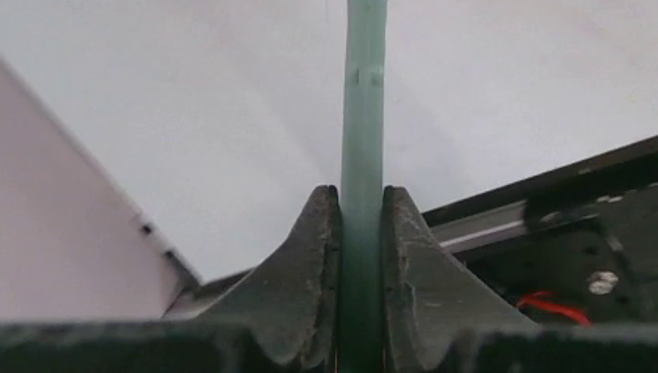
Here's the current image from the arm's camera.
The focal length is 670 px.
[request] Pick the farther one: point (x=105, y=351) or point (x=589, y=243). Format: JSON
[reply] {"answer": "point (x=589, y=243)"}
[request] How far does point (x=207, y=204) lie from the point of view of this shot? I need it in mm. Format: JSON
[reply] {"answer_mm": 506}
[request] Between point (x=105, y=351) and point (x=207, y=204), how far is it? I need it in mm. Format: JSON
[reply] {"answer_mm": 476}
[request] Estimate the real-world distance between point (x=630, y=137) and point (x=589, y=243). I need it in mm. Format: JSON
[reply] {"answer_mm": 73}
